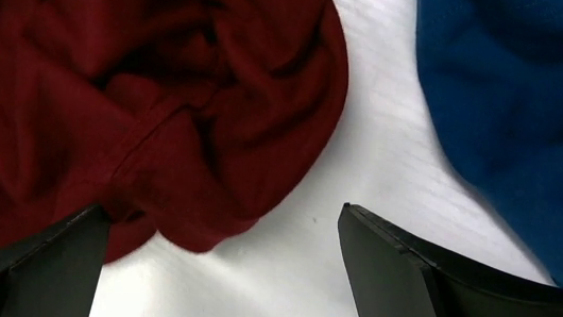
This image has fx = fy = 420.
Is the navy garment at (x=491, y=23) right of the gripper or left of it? Right
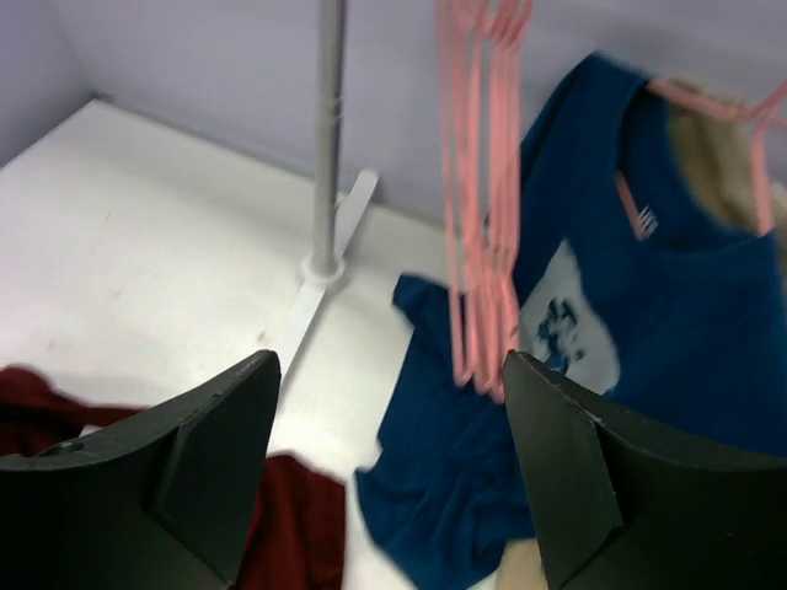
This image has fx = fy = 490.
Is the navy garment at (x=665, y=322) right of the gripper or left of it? Right
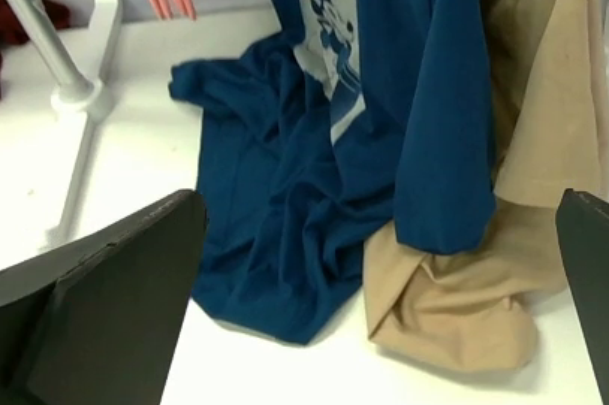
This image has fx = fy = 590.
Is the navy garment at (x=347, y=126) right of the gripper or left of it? Left
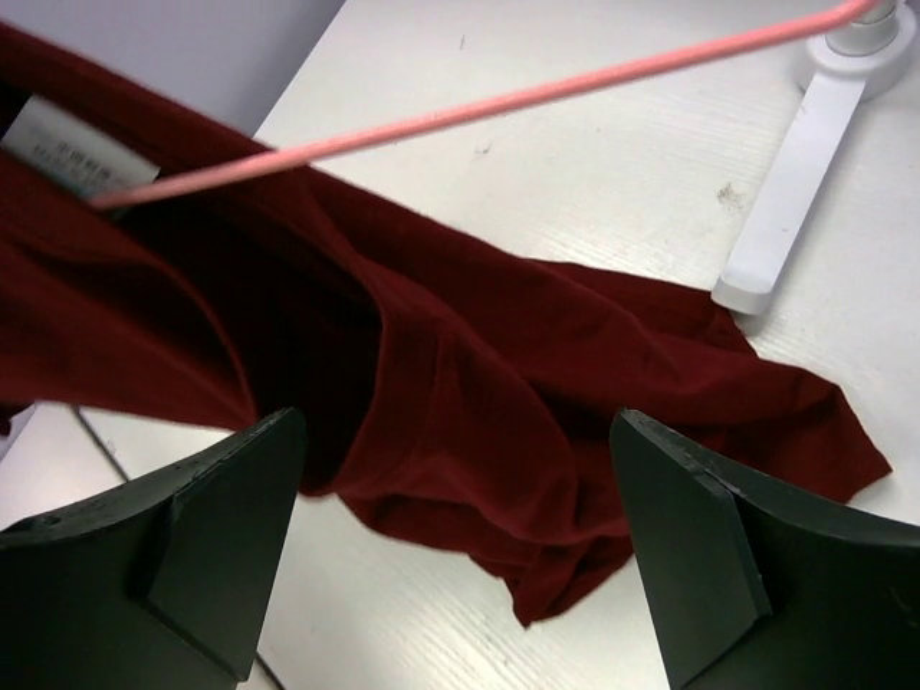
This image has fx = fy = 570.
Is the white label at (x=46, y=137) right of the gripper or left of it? Left
